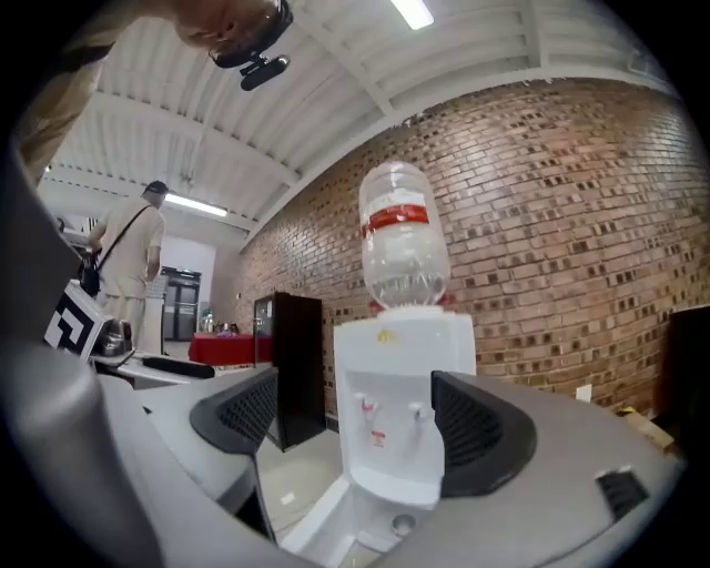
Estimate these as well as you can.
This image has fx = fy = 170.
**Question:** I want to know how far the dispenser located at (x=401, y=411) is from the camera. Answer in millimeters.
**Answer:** approximately 285 millimeters

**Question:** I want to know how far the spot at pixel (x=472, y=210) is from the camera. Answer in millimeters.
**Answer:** approximately 753 millimeters

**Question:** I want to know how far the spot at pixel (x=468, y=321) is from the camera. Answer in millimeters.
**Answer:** approximately 254 millimeters

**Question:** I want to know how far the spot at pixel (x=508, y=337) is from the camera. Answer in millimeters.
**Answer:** approximately 591 millimeters

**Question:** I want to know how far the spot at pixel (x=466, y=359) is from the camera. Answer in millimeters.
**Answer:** approximately 231 millimeters

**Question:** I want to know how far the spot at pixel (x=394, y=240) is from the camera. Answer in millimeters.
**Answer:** approximately 390 millimeters

